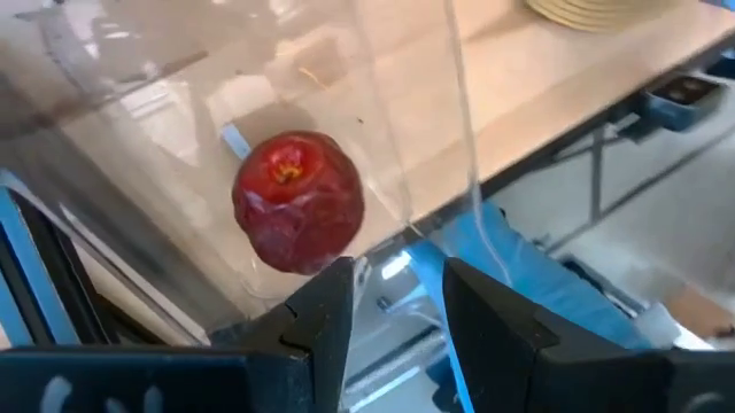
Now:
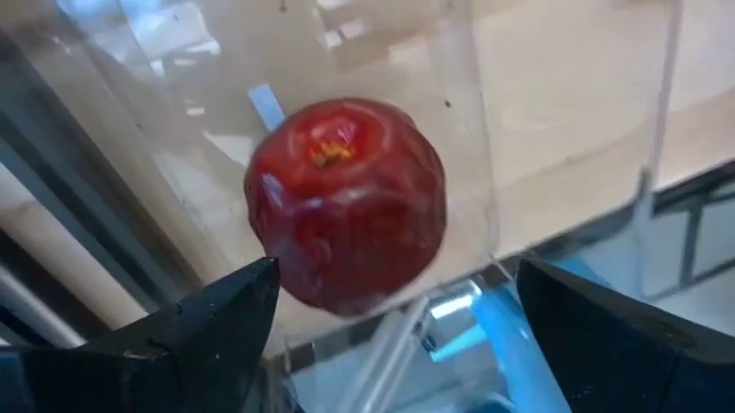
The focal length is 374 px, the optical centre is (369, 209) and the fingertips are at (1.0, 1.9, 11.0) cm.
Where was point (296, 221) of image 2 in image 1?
[273, 219]
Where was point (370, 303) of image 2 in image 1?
[323, 263]
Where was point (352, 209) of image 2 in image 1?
[305, 207]
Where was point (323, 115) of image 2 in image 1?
[278, 146]
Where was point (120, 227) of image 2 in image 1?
[137, 237]
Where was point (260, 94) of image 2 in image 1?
[227, 130]
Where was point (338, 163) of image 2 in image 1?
[293, 179]
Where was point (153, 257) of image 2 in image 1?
[163, 255]
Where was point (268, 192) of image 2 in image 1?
[252, 202]
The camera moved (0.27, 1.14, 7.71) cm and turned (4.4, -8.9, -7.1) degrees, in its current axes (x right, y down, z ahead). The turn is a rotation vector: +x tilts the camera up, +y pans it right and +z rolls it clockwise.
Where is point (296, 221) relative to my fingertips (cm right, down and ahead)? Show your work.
Match in image 1: (273, 219)
Lens distortion: small
Without the rotation = (273, 219) rotated by (-4.4, 8.9, 7.1) degrees = (330, 239)
Parallax in x = 330 - 296 = 34 px
Pixels from centre = 330 - 369 = -39 px
Depth = (focal length * move right - pixels from centre * move ahead) / parallax = (374 * 0.27 - (-39) * 7.71) / 34 = (100.98 - (-300.69)) / 34 = 401.67 / 34 = 11.8 cm
Right of the camera = (x - centre x) * depth / focal length = (296 - 369) * 11.8 / 374 = -2.3 cm
Down from the camera = (y - centre y) * depth / focal length = (221 - 209) * 11.8 / 374 = 0.4 cm
Offset = (right, down, depth) - fingertips = (-2.3, 0.4, 11.8) - (1.0, 1.9, 11.0) = (-3.3, -1.5, 0.8) cm
Would closing now pinch that exact spot? maybe
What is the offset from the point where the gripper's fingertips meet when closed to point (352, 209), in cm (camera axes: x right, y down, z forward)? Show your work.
Match in image 1: (305, 207)
Lens distortion: small
Without the rotation = (305, 207) rotated by (-4.4, 8.9, 7.1) degrees = (362, 231)
Parallax in y = 231 - 209 = 22 px
Pixels from centre = 231 - 209 = 22 px
Depth = (focal length * move down - pixels from centre * move ahead) / parallax = (374 * 1.14 - 22 * 7.71) / 22 = (426.36 - 169.62) / 22 = 256.74 / 22 = 11.7 cm
Right of the camera = (x - centre x) * depth / focal length = (352 - 369) * 11.7 / 374 = -0.5 cm
Down from the camera = (y - centre y) * depth / focal length = (209 - 209) * 11.7 / 374 = 0.0 cm
Offset = (right, down, depth) - fingertips = (-0.5, 0.0, 11.7) - (1.0, 1.9, 11.0) = (-1.5, -1.9, 0.7) cm
Would closing now pinch that exact spot? maybe
